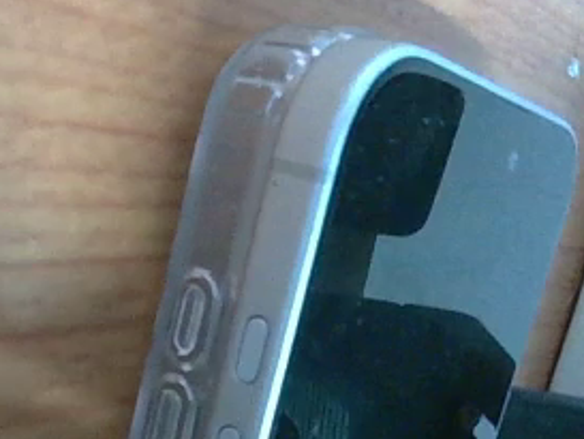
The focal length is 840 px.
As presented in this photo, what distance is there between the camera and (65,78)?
82 millimetres

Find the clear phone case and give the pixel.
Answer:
[208,345]

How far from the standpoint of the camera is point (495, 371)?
4.99 inches

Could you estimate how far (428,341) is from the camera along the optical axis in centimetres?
10.8

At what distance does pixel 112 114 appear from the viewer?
88 millimetres

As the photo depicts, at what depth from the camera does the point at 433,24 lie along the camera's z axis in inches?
5.25

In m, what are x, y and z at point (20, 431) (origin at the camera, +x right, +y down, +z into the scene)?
(-0.029, 0.023, 0.086)

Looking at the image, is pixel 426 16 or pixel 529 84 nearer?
pixel 426 16

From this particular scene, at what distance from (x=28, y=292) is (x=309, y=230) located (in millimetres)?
29

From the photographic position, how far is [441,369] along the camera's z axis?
0.112 m

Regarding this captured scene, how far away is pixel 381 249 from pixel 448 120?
0.057ft

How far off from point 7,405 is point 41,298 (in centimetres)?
1.2

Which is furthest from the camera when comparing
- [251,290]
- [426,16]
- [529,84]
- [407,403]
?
[529,84]

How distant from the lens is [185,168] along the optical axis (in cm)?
9.8

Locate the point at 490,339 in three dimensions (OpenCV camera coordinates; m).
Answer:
(0.028, 0.017, 0.123)

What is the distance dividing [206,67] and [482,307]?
51 millimetres

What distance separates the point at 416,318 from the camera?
0.339 feet

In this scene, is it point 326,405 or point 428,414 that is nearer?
point 326,405
